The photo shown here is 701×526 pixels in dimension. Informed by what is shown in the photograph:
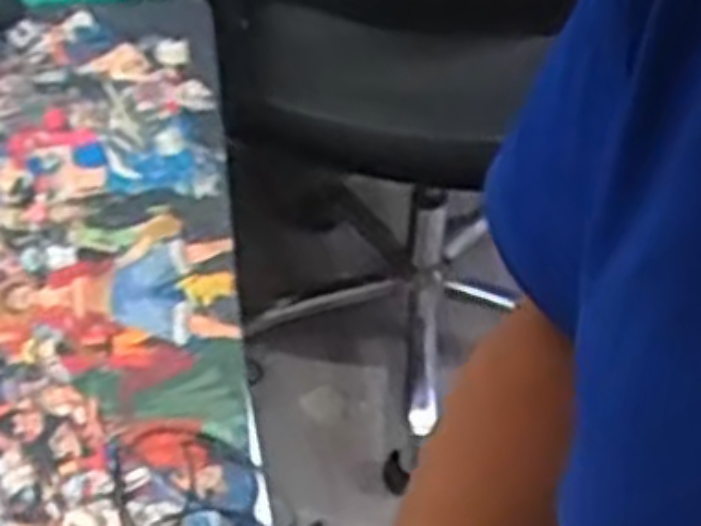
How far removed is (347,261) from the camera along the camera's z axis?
6.577 ft

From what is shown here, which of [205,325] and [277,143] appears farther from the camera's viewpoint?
[277,143]

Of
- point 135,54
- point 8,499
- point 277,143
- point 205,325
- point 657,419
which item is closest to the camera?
point 657,419

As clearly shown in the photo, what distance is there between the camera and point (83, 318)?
795 millimetres

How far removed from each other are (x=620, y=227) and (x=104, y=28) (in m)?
0.776

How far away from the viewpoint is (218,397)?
2.498 feet

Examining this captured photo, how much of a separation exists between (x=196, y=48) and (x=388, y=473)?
31.37 inches

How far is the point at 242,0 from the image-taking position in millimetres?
1212

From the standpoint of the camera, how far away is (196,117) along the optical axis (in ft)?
3.092

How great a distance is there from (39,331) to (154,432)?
0.112 m

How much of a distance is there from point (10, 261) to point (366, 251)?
122.8cm

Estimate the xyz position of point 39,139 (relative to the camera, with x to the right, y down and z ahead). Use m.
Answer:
(-0.230, -0.091, 0.904)

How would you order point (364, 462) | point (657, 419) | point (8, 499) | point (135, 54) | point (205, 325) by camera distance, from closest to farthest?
point (657, 419), point (8, 499), point (205, 325), point (135, 54), point (364, 462)

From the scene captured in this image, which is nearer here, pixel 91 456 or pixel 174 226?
pixel 91 456

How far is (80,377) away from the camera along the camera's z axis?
0.767 meters

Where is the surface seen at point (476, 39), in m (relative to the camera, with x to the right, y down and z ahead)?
(0.128, -0.227, 1.294)

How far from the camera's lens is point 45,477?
2.330 ft

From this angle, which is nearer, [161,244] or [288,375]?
[161,244]

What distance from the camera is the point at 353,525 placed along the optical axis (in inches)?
59.63

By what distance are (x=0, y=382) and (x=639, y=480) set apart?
569mm

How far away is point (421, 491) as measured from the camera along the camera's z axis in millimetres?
446

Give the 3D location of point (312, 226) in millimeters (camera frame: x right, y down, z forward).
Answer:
(-62, -58, 1977)

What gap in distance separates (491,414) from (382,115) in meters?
0.829
